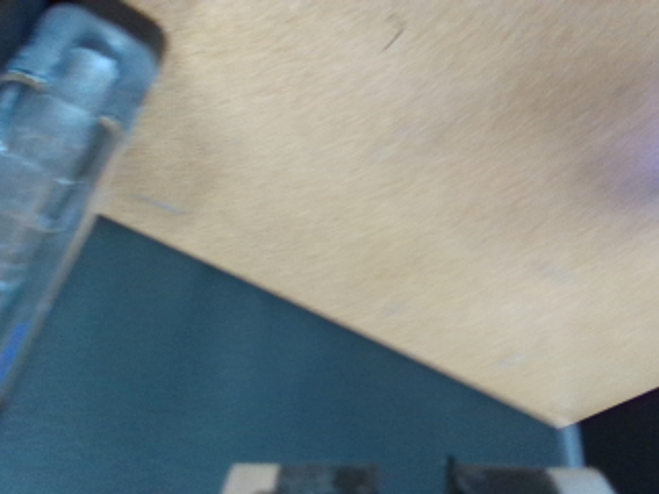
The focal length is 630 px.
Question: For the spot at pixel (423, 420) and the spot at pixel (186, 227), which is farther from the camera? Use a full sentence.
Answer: Comparing the spot at pixel (423, 420) with the spot at pixel (186, 227), the object at greater depth is the spot at pixel (423, 420).

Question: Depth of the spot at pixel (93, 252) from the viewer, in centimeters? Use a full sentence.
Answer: The spot at pixel (93, 252) has a depth from the camera of 56.3 centimeters.

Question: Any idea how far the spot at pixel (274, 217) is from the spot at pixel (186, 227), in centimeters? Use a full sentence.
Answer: A string stretched from the spot at pixel (274, 217) to the spot at pixel (186, 227) would measure 8.7 centimeters.

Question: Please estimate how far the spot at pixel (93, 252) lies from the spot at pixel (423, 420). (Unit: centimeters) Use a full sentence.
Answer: The estimated distance from the spot at pixel (423, 420) to the spot at pixel (93, 252) is 39.0 centimeters.

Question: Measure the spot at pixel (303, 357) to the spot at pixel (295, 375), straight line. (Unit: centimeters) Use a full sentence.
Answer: The real-world distance between the spot at pixel (303, 357) and the spot at pixel (295, 375) is approximately 2.4 centimeters.

